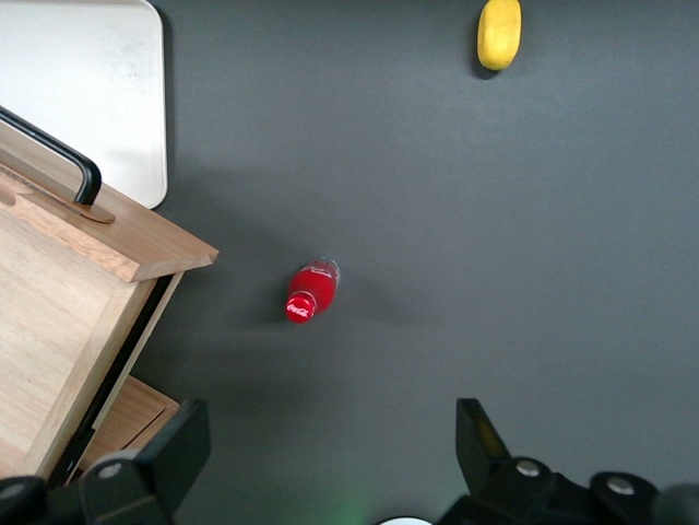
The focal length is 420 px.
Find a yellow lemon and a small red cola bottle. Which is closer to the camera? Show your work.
Yellow lemon: at (498, 34), depth ≈ 50.1 cm
Small red cola bottle: at (311, 293), depth ≈ 43.3 cm
Depths: 43.3 < 50.1
Answer: small red cola bottle
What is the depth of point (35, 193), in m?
0.257
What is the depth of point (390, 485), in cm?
64.6
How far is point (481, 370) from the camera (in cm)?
61.7
